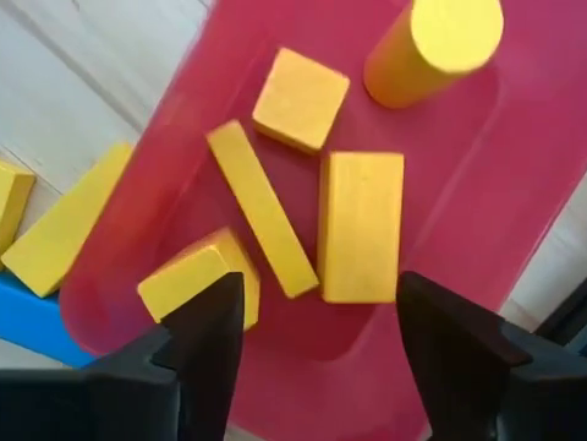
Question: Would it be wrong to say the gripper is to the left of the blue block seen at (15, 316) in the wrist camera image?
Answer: yes

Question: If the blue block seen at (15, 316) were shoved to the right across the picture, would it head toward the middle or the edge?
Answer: the middle

